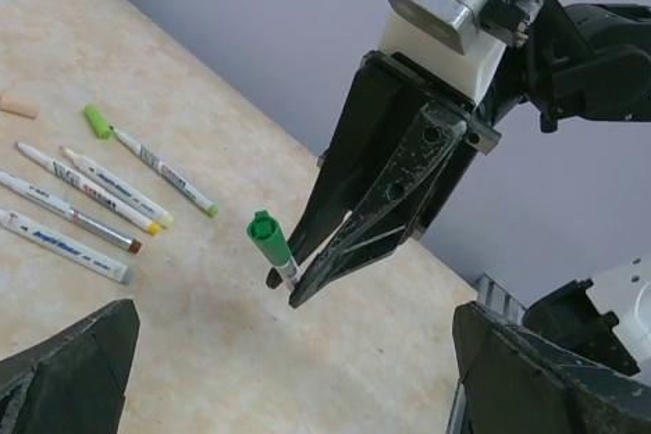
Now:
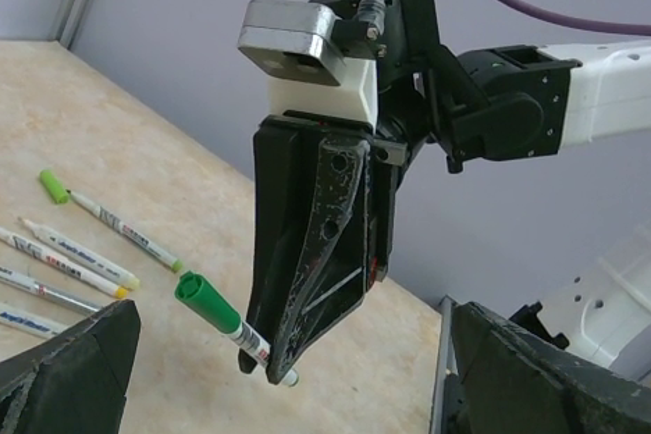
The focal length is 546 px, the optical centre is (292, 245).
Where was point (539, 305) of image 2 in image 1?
[589, 282]
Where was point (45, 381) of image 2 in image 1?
on the gripper
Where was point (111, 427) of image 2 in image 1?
on the gripper
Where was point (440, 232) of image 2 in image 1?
[484, 208]
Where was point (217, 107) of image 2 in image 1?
[266, 64]
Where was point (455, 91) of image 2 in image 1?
moved
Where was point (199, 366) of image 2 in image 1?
[225, 308]
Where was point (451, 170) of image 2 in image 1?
moved
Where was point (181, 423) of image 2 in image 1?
[202, 358]
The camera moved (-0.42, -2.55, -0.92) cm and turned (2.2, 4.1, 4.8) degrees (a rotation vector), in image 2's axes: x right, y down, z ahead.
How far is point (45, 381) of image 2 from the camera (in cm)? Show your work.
Same point in image 1: it moves with the camera, so can't triangulate
Depth ≈ 9.5 cm
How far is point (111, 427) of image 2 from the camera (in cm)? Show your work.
Same point in image 1: it moves with the camera, so can't triangulate
Depth ≈ 13.0 cm
